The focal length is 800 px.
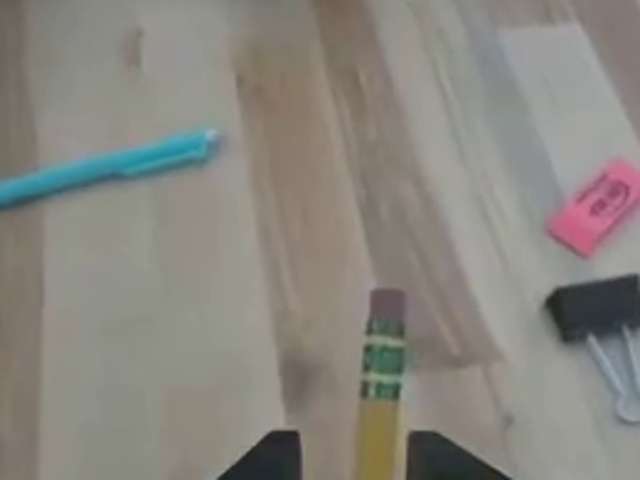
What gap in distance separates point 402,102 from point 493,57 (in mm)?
56

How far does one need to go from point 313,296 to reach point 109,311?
8.0 centimetres

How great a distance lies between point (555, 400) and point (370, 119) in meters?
0.154

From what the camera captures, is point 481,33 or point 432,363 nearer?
point 432,363

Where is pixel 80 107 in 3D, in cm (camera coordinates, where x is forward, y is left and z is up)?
(37.3, 11.1, 6.1)

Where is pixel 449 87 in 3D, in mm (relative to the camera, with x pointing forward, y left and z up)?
(388, -60, 71)

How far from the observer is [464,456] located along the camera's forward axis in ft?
0.313

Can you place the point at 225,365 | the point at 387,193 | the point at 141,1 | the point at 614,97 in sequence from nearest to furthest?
the point at 225,365 → the point at 387,193 → the point at 614,97 → the point at 141,1

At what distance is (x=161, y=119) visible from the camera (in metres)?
0.370

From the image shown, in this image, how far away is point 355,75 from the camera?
0.391m

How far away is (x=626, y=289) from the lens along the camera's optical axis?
307mm

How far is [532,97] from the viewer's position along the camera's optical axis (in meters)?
0.387

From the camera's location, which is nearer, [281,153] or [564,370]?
[564,370]

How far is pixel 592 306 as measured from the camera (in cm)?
30.5

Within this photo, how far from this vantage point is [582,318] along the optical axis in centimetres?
30.3

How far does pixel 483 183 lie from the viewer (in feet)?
1.156

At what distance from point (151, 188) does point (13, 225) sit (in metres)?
0.059

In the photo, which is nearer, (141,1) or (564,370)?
(564,370)

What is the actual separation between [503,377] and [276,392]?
0.084m

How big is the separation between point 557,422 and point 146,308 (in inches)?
6.24

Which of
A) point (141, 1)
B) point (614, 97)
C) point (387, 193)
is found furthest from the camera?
point (141, 1)

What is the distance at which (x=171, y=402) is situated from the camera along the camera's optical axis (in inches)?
11.14

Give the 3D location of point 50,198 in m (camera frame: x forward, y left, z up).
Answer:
(0.339, 0.115, 0.018)
